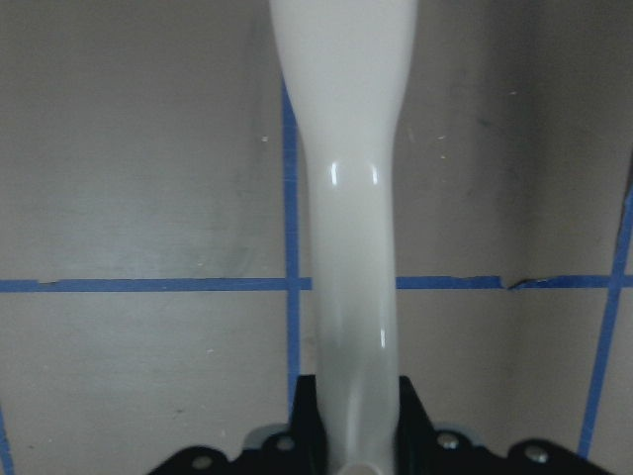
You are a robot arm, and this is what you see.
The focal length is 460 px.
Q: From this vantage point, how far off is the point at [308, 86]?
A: 4.6 in.
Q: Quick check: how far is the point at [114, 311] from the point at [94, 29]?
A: 7.8 in.
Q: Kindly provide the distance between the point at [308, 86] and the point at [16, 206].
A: 11.7 in.
